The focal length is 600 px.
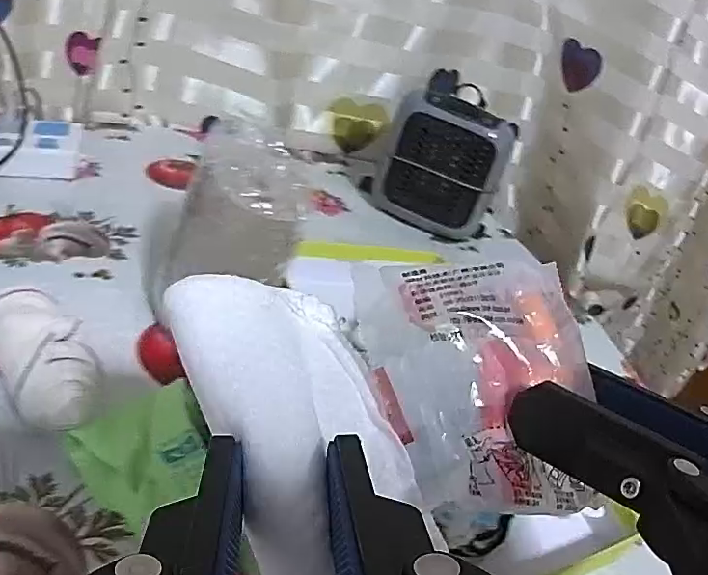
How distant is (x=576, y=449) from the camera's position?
0.131m

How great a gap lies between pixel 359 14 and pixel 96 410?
1.654ft

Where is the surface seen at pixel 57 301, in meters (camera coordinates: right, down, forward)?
(-0.188, 0.008, 0.345)

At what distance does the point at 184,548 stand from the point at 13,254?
36.1cm

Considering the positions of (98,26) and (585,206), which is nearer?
(98,26)

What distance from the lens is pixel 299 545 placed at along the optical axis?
110 mm

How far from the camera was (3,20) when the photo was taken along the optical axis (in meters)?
0.475

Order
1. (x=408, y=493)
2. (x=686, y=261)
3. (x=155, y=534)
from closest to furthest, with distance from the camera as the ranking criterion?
(x=155, y=534), (x=408, y=493), (x=686, y=261)

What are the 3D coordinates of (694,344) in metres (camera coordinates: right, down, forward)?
(0.618, 0.097, 0.942)

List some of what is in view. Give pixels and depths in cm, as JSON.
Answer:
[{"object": "folded white cloth", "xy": [271, 380], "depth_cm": 12.9}]

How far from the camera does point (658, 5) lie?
22.18 inches

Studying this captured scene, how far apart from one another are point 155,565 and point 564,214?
29.10 inches

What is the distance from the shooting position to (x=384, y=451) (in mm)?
134

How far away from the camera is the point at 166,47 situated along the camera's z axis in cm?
55.2

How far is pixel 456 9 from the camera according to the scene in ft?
2.029

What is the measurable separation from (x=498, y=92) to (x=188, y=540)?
713mm

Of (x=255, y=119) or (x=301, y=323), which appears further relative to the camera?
(x=255, y=119)

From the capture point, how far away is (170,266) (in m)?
0.339
